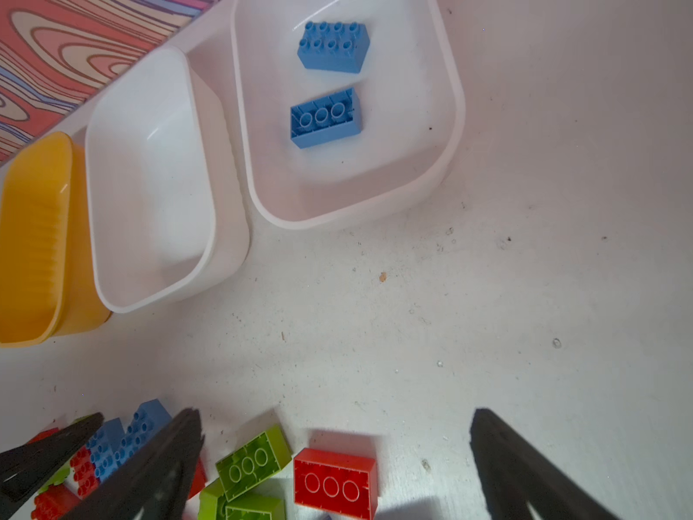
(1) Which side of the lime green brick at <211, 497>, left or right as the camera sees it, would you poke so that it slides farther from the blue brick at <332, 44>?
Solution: right
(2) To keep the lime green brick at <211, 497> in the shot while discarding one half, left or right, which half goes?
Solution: right
